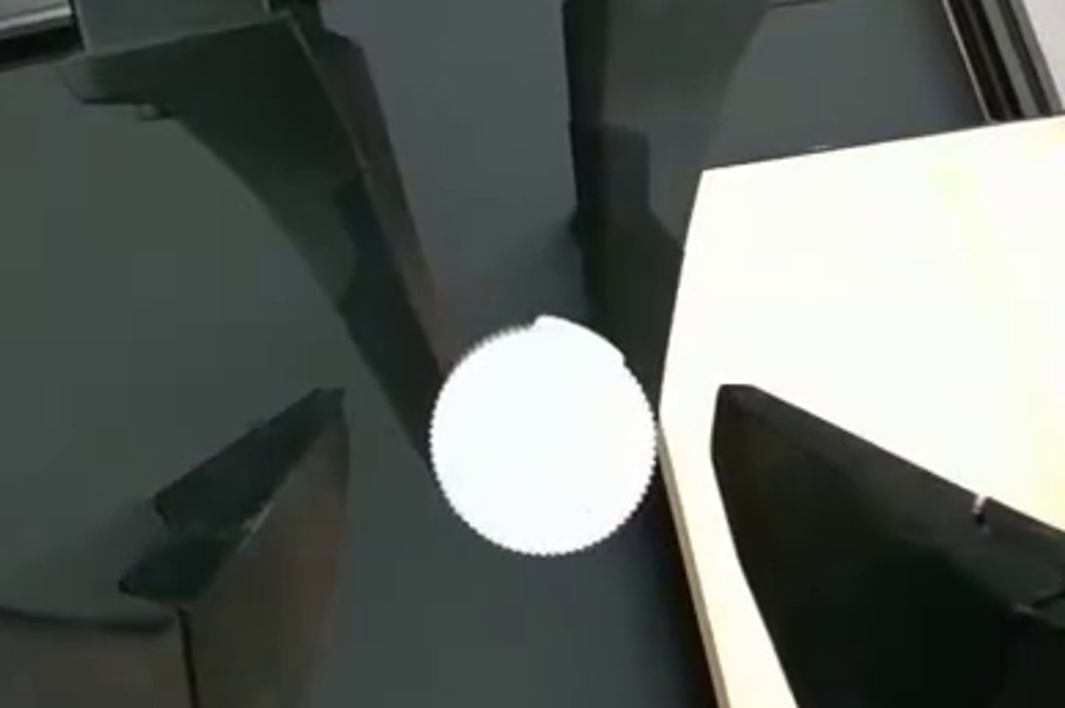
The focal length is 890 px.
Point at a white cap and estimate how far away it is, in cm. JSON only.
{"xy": [544, 437], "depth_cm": 10.4}
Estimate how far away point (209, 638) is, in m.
0.06
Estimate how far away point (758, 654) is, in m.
0.29
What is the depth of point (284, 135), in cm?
11.0
